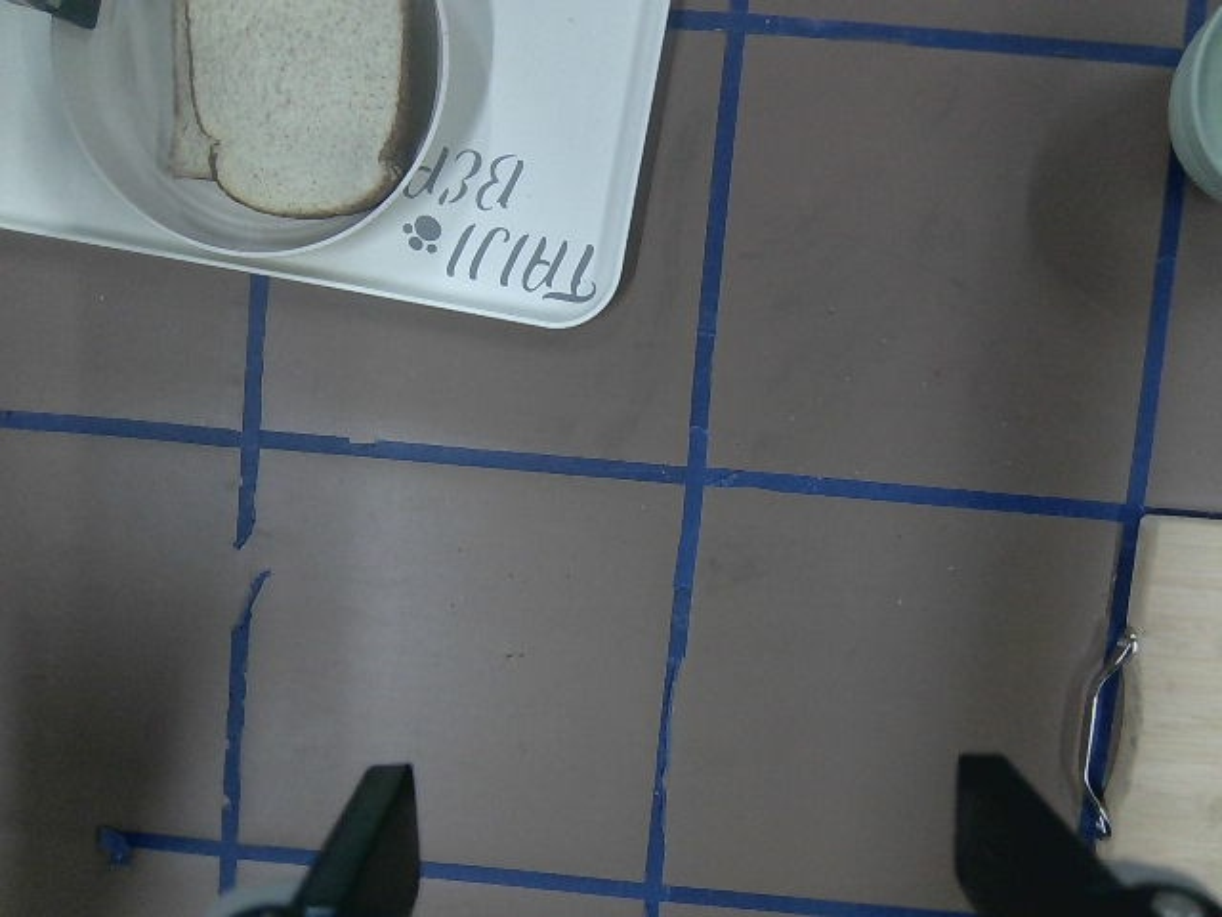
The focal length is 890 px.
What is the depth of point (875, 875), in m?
0.50
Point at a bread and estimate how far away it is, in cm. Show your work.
Position in the image: (298, 81)
Edges: (195, 108), (405, 108)
Span in the image = 405 - 195 = 210 px
Actual span: about 11.2 cm
Depth = focal length * actual span / span in the image = 890 * 11.2 / 210 = 47.5 cm
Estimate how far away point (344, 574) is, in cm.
49.4
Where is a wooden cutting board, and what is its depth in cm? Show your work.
Position in the image: (1165, 791)
Edges: (1160, 518), (1160, 866)
Span in the image = 866 - 518 = 348 px
Actual span: about 19.0 cm
Depth = focal length * actual span / span in the image = 890 * 19.0 / 348 = 48.6 cm
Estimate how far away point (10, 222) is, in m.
0.48
